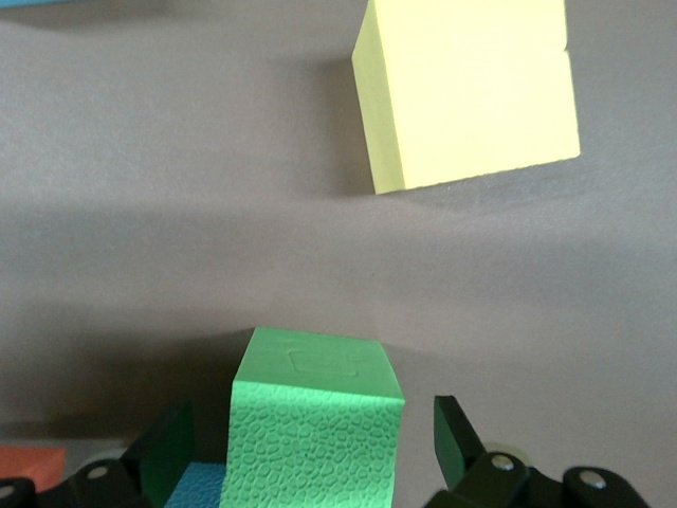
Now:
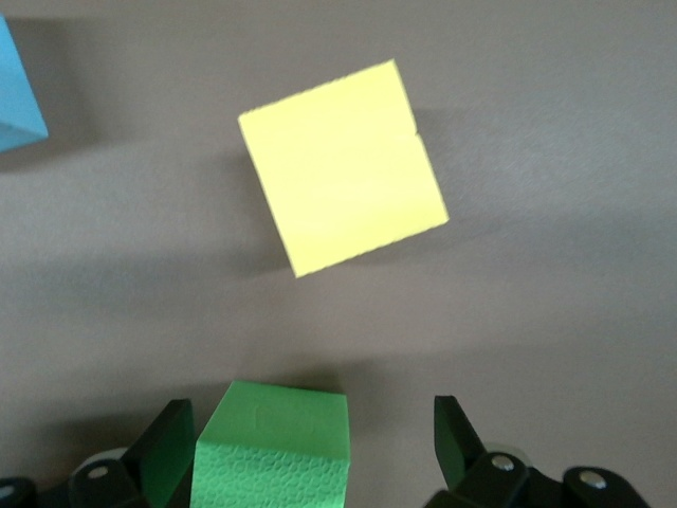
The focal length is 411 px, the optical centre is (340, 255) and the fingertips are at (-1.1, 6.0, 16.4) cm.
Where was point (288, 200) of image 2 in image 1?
[414, 97]
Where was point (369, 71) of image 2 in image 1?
out of view
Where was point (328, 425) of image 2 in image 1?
[371, 368]
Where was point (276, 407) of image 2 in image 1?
[310, 351]
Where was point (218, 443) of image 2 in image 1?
[258, 384]
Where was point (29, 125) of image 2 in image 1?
out of view
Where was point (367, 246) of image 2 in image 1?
[488, 167]
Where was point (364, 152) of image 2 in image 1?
[506, 59]
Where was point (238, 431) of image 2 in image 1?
[276, 372]
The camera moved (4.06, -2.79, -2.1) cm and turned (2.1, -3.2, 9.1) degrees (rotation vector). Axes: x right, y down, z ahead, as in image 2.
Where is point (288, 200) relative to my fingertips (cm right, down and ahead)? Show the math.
Match in image 1: (414, 97)
Lens distortion: small
With the camera's turn undone = (414, 97) rotated by (-2.1, 3.2, -9.1) degrees = (412, 101)
Disparity in x = 412 - 288 = 124 px
Pixels from centre = 412 - 340 = 72 px
Depth = (focal length * move right - pixels from centre * move ahead) / disparity = (411 * 4.06 - 72 * (-2.1)) / 124 = (1668.66 - (-151.2)) / 124 = 1819.86 / 124 = 14.7 cm
Right of the camera = (x - centre x) * depth / focal length = (288 - 340) * 14.7 / 411 = -1.9 cm
Down from the camera = (y - centre y) * depth / focal length = (200 - 255) * 14.7 / 411 = -2.0 cm
Offset = (right, down, depth) - fingertips = (-1.9, -2.0, 14.7) - (-1.1, 6.0, 16.4) = (-0.8, -8.0, -1.7) cm
If I closed now, would that point be between the fingertips? no
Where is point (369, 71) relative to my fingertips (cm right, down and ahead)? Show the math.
Match in image 1: out of view, so can't triangulate
Estimated depth: about 14.8 cm
Right of the camera = (x - centre x) * depth / focal length = (369 - 340) * 14.8 / 411 = 1.0 cm
Down from the camera = (y - centre y) * depth / focal length = (71 - 255) * 14.8 / 411 = -6.6 cm
Offset = (right, down, depth) - fingertips = (1.0, -6.6, 14.8) - (-1.1, 6.0, 16.4) = (2.1, -12.6, -1.6) cm
If I closed now, would that point be between the fingertips? no
